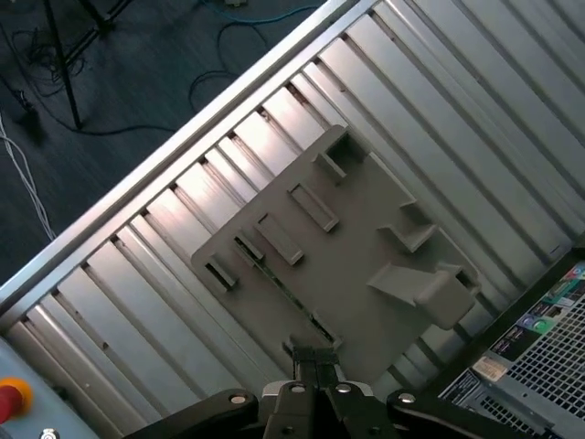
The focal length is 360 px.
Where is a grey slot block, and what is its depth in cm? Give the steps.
Location: (303, 292)
Edges: (263, 190), (408, 347)
Size in the image = √((408 − 263)² + (347 − 190)²) = 214 px
True size ≈ 21.7 cm
Depth = focal length × true size / size in the image = 360 × 21.7 / 214 = 36.5 cm
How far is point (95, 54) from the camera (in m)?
1.19
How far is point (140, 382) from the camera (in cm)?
36.1
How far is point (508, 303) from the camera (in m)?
0.38
